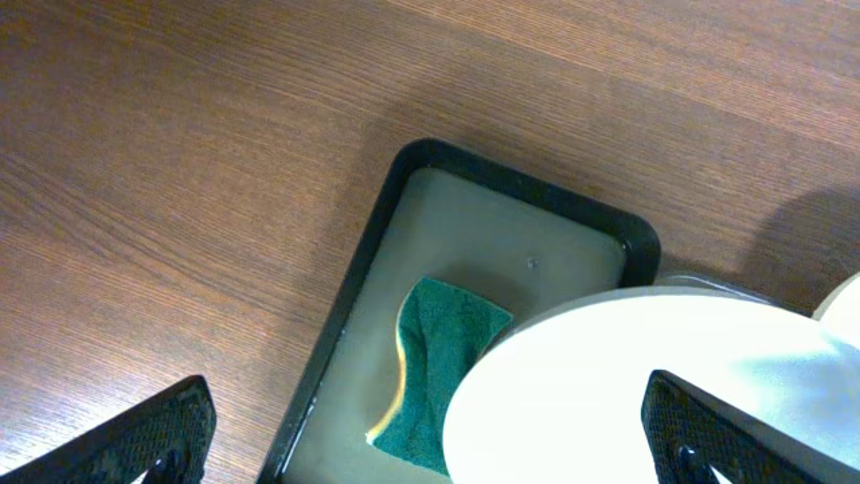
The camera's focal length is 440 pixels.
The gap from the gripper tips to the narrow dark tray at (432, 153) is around 25 cm.
